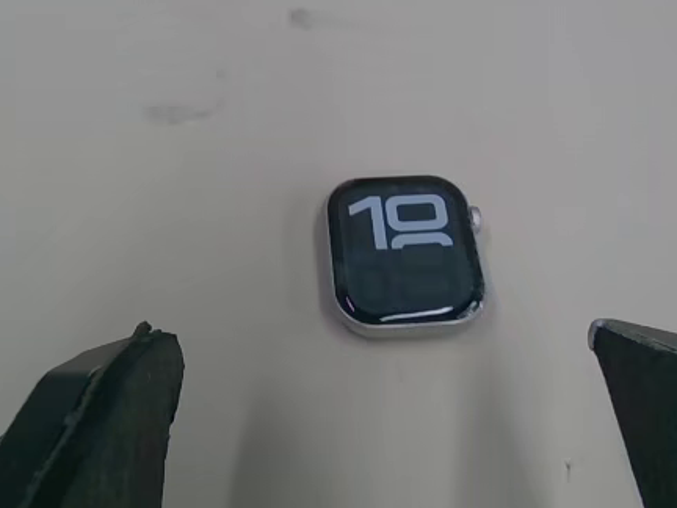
**What's the z-distance of point (x=229, y=113) from the camera in centimetres?**
About 16.4 cm from the camera.

**For this image, is point (x=82, y=384) less than 13 cm away from the camera?**
Yes

**Point (x=514, y=381) — depth in centimetres?**
That's 12.9 cm.

**what depth is point (x=467, y=480) at
Use centimetres.**
It's roughly 11.9 cm from the lens.

